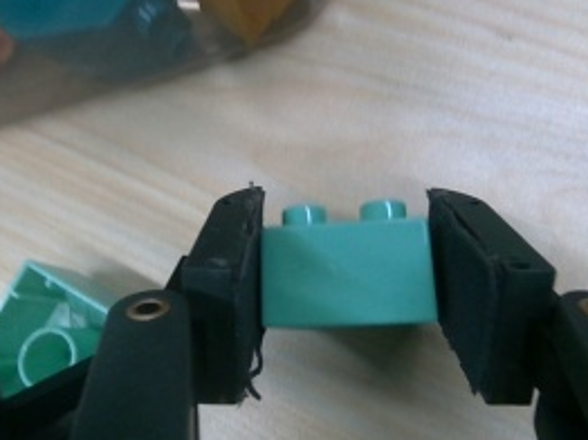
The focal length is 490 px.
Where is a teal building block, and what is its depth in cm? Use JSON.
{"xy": [346, 268], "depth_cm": 8.7}
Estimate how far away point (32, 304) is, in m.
0.110
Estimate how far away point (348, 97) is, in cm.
13.4
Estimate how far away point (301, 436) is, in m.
0.113
